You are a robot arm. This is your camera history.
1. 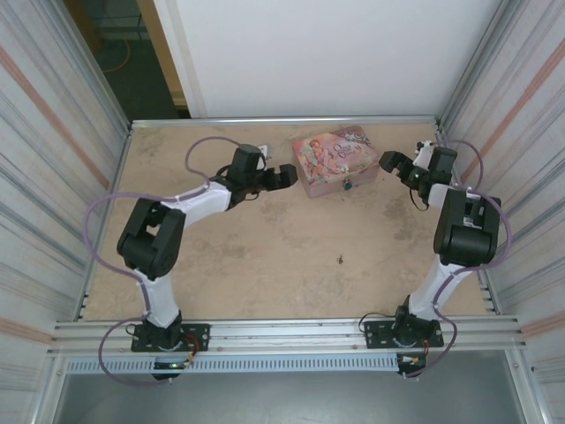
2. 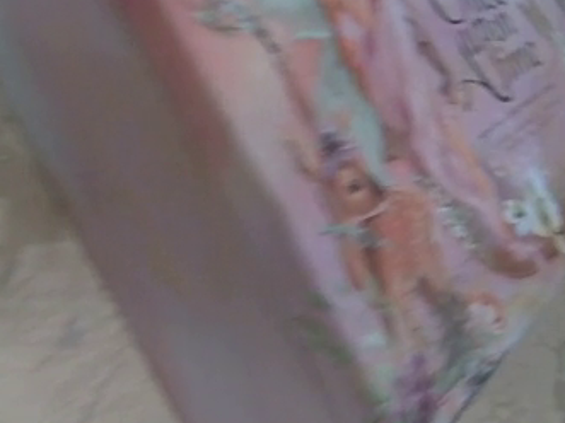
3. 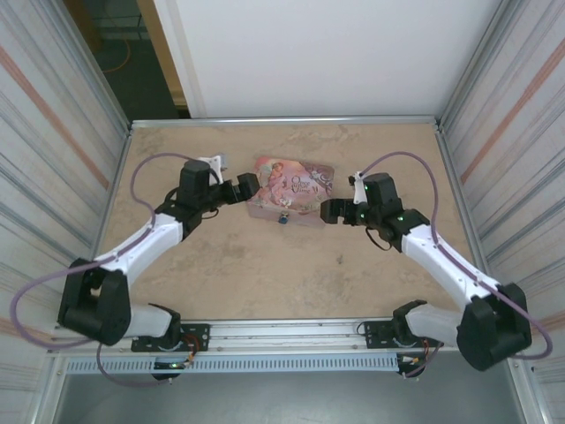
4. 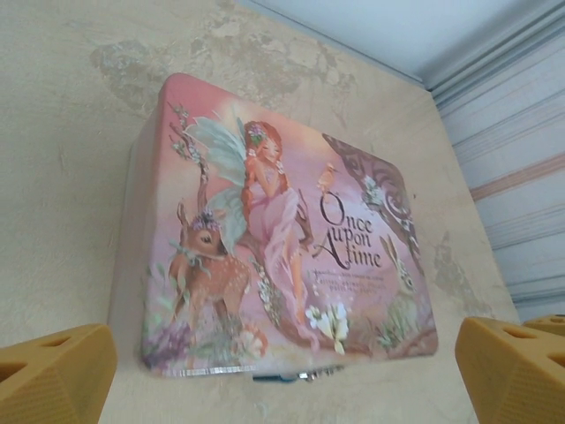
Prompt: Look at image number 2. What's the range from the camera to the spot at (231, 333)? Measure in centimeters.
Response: 18.0 cm

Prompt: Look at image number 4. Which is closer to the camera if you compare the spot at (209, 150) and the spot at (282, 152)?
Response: The spot at (209, 150)

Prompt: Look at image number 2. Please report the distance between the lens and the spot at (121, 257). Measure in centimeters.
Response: 20.1 cm

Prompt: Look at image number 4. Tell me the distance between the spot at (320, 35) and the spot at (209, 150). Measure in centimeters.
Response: 42.9 cm

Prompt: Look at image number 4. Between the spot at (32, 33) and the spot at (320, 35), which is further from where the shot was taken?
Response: The spot at (320, 35)

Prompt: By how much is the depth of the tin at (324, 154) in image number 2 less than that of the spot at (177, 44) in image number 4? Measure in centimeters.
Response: 17.0 cm

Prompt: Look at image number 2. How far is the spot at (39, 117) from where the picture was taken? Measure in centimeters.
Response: 20.3 cm

